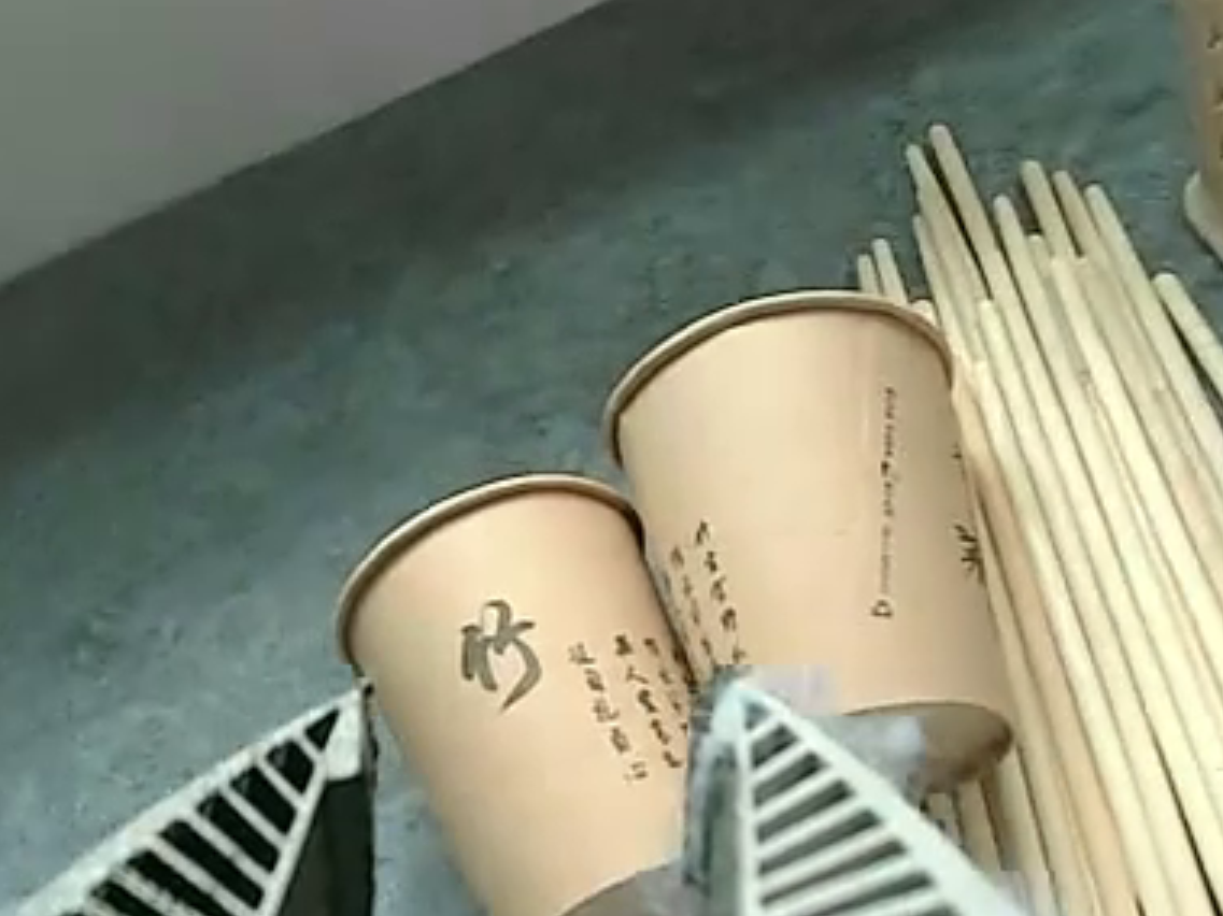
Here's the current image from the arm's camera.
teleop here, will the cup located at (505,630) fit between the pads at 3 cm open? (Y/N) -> N
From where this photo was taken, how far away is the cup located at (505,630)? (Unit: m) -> roughly 0.269 m
